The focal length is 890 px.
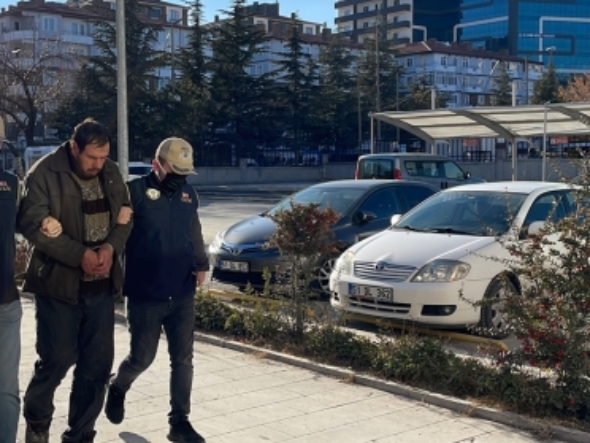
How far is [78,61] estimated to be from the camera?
48.6 meters

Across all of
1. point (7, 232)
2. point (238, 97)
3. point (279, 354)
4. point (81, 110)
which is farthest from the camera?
point (238, 97)

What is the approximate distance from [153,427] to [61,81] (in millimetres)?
43690

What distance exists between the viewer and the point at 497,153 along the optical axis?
172 feet

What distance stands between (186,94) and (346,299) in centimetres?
4252

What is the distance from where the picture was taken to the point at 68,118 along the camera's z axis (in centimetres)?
4681

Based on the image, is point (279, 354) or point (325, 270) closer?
point (279, 354)

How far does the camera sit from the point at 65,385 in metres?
6.72

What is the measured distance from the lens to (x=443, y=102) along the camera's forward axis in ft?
252

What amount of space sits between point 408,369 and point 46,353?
307 cm

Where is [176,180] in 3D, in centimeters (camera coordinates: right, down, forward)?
(-70, -25, 526)

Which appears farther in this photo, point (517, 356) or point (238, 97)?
point (238, 97)

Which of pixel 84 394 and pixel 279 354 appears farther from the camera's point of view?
pixel 279 354

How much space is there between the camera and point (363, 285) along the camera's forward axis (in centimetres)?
863

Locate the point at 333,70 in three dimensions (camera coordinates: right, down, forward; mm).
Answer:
(2856, -11162, 66044)

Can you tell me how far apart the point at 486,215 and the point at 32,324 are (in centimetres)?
502

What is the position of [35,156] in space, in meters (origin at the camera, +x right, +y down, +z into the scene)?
(-12.49, -3.14, 42.12)

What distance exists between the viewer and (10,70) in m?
45.3

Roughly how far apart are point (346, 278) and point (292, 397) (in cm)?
244

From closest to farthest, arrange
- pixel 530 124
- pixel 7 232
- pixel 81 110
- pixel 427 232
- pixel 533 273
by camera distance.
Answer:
pixel 7 232
pixel 533 273
pixel 427 232
pixel 530 124
pixel 81 110

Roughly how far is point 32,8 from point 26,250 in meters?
71.7

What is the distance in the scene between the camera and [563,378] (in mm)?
5930

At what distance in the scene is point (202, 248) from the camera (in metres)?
5.52
